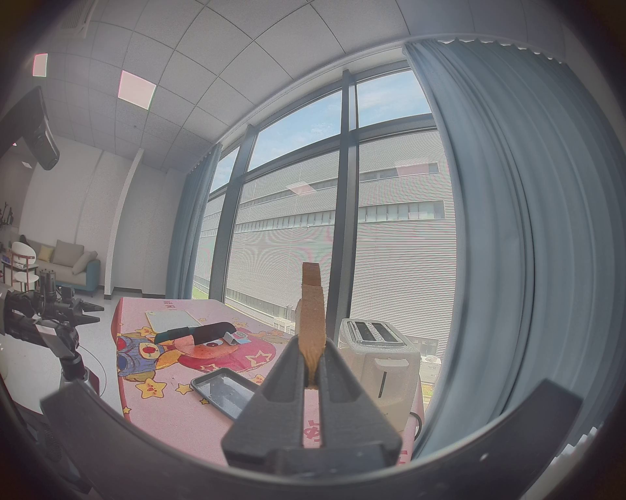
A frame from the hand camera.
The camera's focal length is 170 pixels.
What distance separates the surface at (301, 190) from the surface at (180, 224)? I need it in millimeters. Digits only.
2446
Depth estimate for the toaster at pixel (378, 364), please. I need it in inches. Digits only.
7.8
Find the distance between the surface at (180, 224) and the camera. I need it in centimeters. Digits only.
243.2
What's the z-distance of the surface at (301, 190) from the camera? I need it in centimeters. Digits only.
129.5
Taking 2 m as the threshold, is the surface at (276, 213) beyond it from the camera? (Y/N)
N
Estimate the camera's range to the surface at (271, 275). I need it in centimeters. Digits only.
133.6
